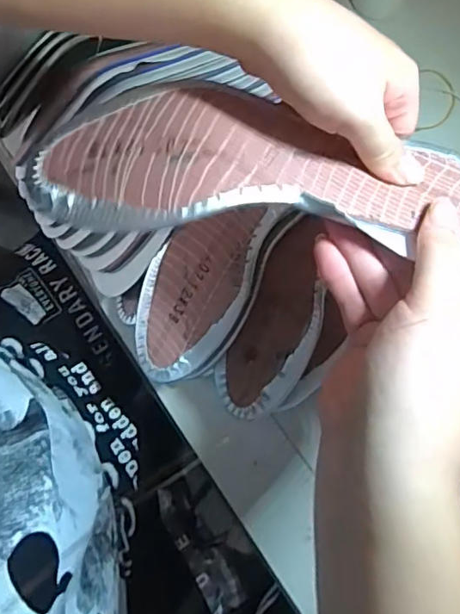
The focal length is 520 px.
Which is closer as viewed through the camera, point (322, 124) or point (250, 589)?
point (322, 124)

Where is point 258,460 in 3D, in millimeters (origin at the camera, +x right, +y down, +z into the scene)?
(23, 110, 449)

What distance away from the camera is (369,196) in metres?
0.26

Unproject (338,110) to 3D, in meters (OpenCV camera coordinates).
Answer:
(0.048, -0.087, 0.218)

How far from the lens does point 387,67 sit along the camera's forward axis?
22.1 centimetres

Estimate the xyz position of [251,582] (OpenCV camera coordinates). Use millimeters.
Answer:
(20, 213, 501)

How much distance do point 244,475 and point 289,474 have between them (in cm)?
3.4

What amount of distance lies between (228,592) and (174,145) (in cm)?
38.4

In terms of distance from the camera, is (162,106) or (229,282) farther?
(229,282)

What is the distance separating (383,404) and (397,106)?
5.55 inches

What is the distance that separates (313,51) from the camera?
0.21 metres

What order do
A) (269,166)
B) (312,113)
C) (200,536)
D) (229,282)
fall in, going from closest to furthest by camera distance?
(312,113)
(269,166)
(229,282)
(200,536)

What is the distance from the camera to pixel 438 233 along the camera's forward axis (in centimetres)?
24.3

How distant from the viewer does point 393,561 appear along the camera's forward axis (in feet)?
0.68

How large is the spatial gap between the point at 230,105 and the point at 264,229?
15.6cm

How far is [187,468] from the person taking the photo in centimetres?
48.9

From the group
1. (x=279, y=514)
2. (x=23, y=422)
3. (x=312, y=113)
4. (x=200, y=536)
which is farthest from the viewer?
(x=200, y=536)

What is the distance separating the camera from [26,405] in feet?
1.02

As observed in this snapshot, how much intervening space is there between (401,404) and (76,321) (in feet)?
1.21

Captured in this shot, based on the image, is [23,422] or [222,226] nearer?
[23,422]

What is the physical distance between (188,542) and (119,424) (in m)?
0.10

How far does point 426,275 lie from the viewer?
0.763ft

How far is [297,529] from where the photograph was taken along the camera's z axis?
0.43m
